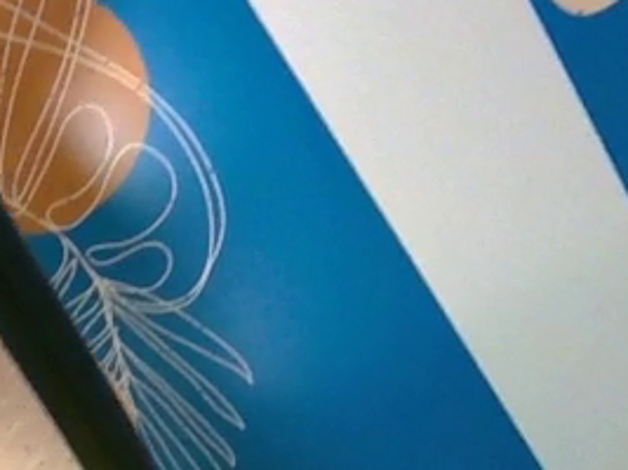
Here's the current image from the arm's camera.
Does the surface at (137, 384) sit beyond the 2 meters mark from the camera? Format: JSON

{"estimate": false}

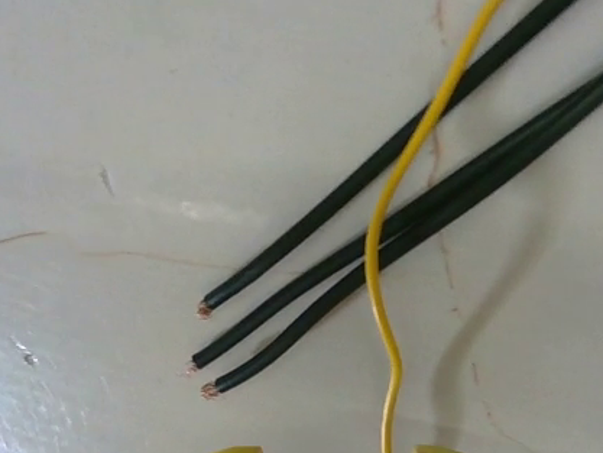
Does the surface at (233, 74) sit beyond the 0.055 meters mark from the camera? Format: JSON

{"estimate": true}

